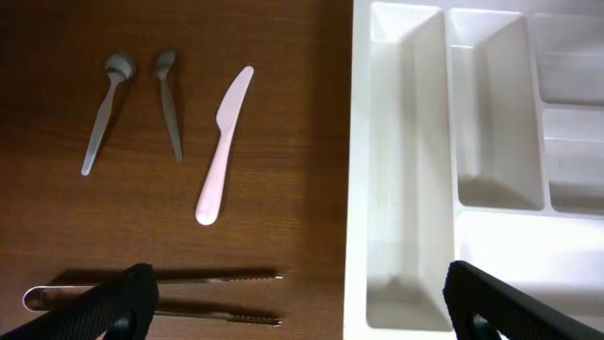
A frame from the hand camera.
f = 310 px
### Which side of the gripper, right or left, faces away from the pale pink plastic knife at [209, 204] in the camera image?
Right

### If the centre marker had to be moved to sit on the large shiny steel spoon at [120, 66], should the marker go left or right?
Left

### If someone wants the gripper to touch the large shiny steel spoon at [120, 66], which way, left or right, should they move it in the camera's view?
Left

